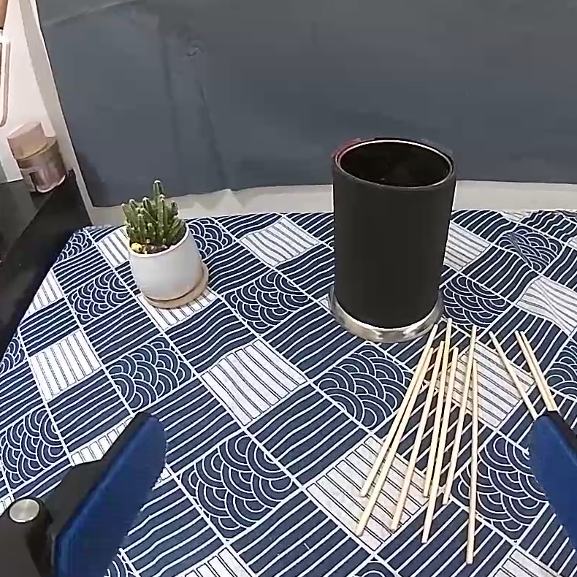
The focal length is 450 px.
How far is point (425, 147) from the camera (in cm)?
40.4
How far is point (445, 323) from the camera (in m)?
0.46
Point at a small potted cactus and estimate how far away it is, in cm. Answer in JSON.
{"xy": [161, 246], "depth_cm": 44.3}
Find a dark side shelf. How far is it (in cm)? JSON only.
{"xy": [32, 243], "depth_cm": 50.3}
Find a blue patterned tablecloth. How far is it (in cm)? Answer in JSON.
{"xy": [274, 545], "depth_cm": 28.9}
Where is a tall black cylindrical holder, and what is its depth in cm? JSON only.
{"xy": [392, 246], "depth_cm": 37.3}
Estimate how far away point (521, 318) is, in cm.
45.9
